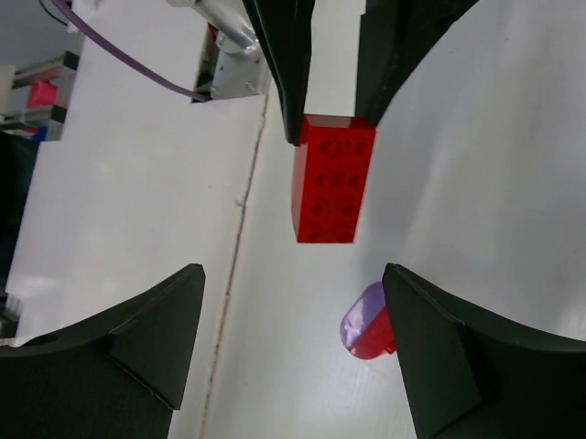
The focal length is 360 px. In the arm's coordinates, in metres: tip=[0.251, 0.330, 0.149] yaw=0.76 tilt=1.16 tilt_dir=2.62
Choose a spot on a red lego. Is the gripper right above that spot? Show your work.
Red lego: pixel (334, 151)
Where the gripper would land: (409, 288)
Gap right in the image ~ 0.013 m (measured in the arm's xy plane; from this camera angle, the point appears left of the landing spot)
Gap up in the image ~ 0.056 m
Image right, in the arm's axes = (cos(yaw), sin(yaw)) = (cos(0.76), sin(0.76)) = (0.725, 0.689)
Image up, in the arm's axes = (-sin(yaw), cos(yaw)) = (-0.689, 0.725)
Move = gap right * image right + gap up * image up = 0.013 * (0.725, 0.689) + 0.056 * (-0.689, 0.725) = (-0.029, 0.050) m
New position = tip + move = (0.251, 0.330) + (-0.029, 0.050) = (0.222, 0.380) m
Distance to move = sqrt((-0.029)**2 + 0.050**2) = 0.058 m
Lined up (within 0.02 m)? 0.058 >= 0.02, so no
